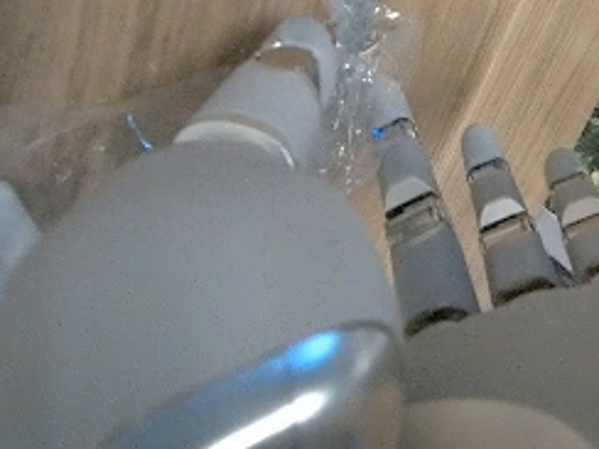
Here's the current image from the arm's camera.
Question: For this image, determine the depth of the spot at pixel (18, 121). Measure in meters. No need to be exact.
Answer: Roughly 0.13 m from the viewpoint.

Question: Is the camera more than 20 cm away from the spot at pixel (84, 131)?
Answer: no

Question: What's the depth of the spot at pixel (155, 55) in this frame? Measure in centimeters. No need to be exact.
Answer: I'd estimate 14 cm.

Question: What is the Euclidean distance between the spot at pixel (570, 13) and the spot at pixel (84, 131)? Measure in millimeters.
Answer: Approximately 233 mm.

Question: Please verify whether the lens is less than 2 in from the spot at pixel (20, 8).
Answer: no

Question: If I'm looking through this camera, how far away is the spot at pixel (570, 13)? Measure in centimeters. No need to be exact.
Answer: Depth: 25 cm.

